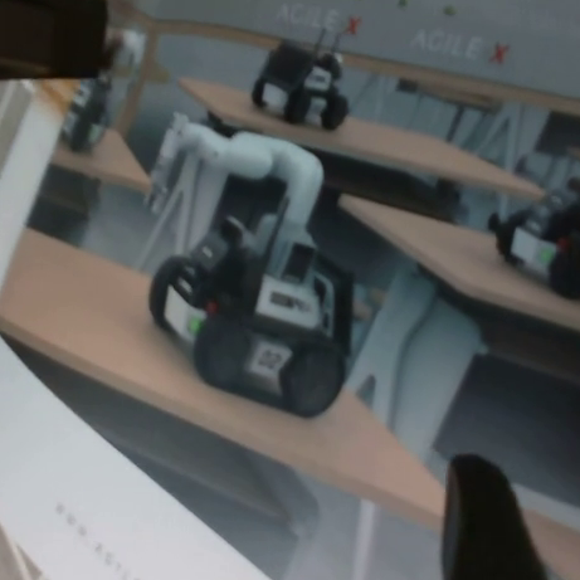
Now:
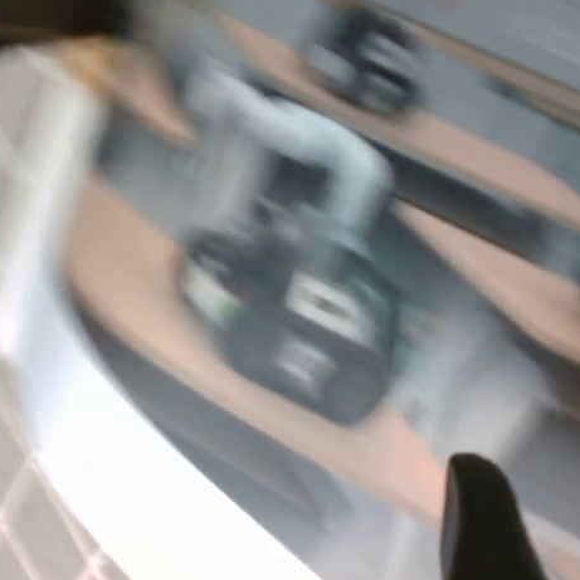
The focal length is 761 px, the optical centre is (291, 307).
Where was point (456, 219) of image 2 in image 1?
[389, 198]
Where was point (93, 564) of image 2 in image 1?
out of view
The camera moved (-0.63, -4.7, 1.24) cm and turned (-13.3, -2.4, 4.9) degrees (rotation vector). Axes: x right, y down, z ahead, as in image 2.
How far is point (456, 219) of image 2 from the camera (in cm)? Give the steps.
Match in image 1: (389, 198)
Lens distortion: small
Without the rotation = (389, 198) rotated by (13.3, 2.4, -4.9) degrees = (411, -3)
Disparity in y = -3 − 219 = -222 px
Pixels from centre = -3 − 307 = -310 px
Depth = (focal length × move down − pixels from centre × move ahead) ÷ disparity = (761 × (-4.7) − (-310) × 1.24) ÷ (-222) = (-3576.7 − (-384.4)) ÷ (-222) = -3192.3 ÷ (-222) = 14.4 cm
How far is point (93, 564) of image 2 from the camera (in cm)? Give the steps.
Match in image 1: out of view, so can't triangulate
Estimated depth ≈ 25.7 cm
